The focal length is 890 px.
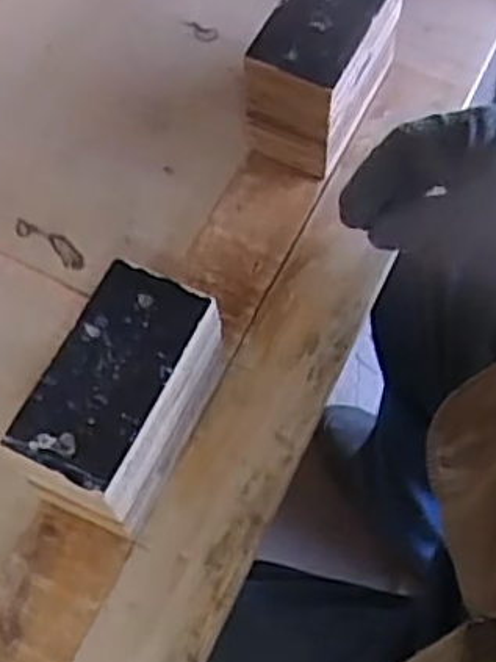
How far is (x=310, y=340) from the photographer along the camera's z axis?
1.802ft

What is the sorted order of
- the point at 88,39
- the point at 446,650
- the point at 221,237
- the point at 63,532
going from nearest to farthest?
the point at 446,650
the point at 63,532
the point at 221,237
the point at 88,39

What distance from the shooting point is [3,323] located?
580mm

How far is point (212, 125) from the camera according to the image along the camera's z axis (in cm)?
64.6

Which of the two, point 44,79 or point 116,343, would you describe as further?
point 44,79

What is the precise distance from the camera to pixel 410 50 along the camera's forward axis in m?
0.662

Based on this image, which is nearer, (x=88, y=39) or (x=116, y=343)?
(x=116, y=343)

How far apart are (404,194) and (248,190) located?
0.497ft

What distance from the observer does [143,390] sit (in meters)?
0.446

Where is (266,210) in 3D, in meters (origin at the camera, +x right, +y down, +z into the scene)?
(0.013, -0.081, 0.597)

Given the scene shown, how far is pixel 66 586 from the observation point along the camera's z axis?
49.5cm

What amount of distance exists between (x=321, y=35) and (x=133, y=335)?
0.226m

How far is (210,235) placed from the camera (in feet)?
1.938

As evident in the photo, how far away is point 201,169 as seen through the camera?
0.630 meters

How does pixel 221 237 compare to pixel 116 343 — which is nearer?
pixel 116 343

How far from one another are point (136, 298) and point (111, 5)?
1.021 feet

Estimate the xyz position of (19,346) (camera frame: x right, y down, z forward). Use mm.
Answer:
(-144, 10, 571)

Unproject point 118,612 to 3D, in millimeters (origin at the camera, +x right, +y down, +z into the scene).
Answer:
(-69, 151, 480)

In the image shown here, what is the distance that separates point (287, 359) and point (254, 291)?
5.4cm

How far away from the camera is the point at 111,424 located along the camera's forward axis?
0.438 meters

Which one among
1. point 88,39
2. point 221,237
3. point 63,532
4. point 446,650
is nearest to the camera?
point 446,650

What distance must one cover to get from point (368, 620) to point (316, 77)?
345mm

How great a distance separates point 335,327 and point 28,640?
25.1 centimetres
